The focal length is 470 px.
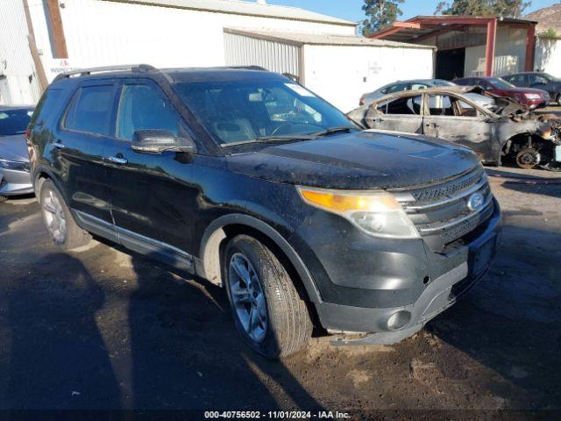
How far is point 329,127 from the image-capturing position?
385 centimetres

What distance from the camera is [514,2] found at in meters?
75.4

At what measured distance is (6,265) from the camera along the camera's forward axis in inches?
199

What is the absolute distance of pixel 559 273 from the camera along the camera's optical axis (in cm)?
416

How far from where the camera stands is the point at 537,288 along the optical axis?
3904 millimetres

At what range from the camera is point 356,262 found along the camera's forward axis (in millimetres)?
2529

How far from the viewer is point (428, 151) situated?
312cm

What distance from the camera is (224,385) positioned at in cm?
289

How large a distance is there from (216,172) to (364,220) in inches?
42.1

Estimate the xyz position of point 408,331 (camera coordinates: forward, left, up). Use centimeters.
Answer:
(278, -76, -71)

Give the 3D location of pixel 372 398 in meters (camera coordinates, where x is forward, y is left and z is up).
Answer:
(2.74, -0.53, -1.09)

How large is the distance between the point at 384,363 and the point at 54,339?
2.38 metres

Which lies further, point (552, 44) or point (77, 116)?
point (552, 44)

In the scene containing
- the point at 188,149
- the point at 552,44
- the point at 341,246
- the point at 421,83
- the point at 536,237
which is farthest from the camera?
the point at 552,44

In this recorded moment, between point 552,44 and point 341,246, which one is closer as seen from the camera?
point 341,246

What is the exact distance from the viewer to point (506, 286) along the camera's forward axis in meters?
3.96

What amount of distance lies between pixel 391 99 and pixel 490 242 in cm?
699

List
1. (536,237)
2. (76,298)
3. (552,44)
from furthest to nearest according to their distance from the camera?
(552,44), (536,237), (76,298)

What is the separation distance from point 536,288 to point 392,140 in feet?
5.92

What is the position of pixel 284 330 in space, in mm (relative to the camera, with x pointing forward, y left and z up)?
(2877, -24, -729)

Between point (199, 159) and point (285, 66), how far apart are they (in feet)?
52.8

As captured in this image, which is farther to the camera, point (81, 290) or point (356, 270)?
point (81, 290)

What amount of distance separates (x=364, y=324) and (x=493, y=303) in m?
1.59
